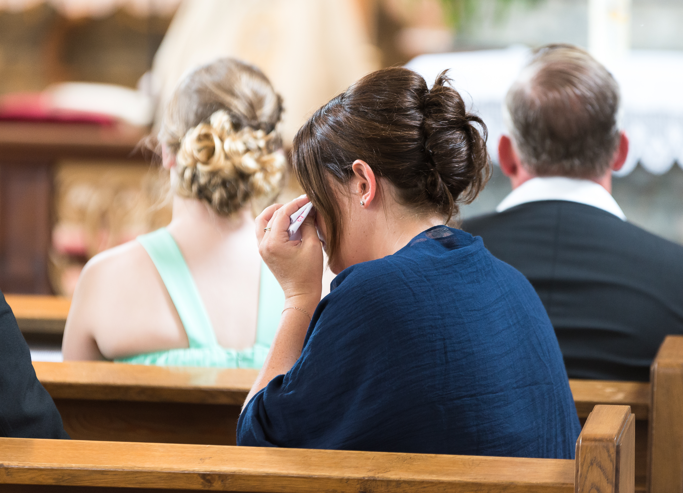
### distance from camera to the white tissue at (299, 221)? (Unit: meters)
1.60 m

